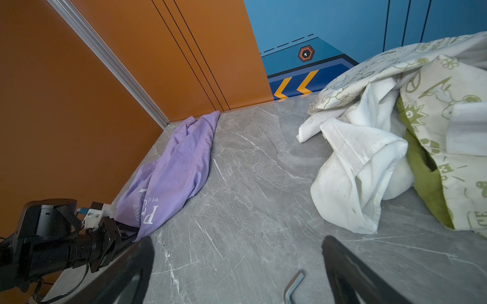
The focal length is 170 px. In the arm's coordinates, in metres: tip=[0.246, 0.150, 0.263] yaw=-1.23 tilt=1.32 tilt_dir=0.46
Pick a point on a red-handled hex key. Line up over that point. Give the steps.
Red-handled hex key: pixel (293, 284)
Where the gripper would land: below the picture
Gap right in the picture ≈ -0.014 m
Gap up in the picture ≈ 0.022 m
Picture right, in the arm's axes = (cos(yaw), sin(yaw)) = (cos(-1.23), sin(-1.23)) = (0.334, -0.942)
Picture up, in the arm's axes = (-sin(yaw), cos(yaw)) = (0.942, 0.334)
Move = gap right × picture right + gap up × picture up = -0.014 × (0.334, -0.942) + 0.022 × (0.942, 0.334) = (0.016, 0.021) m
Target = tip + move = (0.246, 0.150) + (0.016, 0.021) = (0.262, 0.171) m
Length of the move = √(0.016² + 0.021²) = 0.026 m
Lined up already (within 0.02 m)? 0.026 ≥ 0.02, so no
